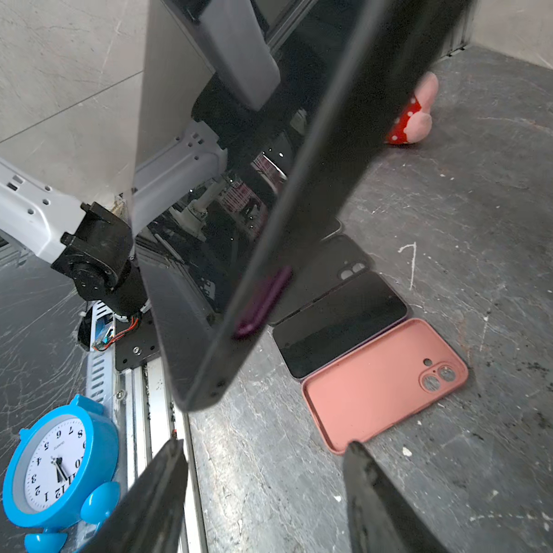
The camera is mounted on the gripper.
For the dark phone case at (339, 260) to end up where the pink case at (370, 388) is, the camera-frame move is 8 mm to the right, 126 mm down and 98 mm back.
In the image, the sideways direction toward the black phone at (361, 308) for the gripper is right.
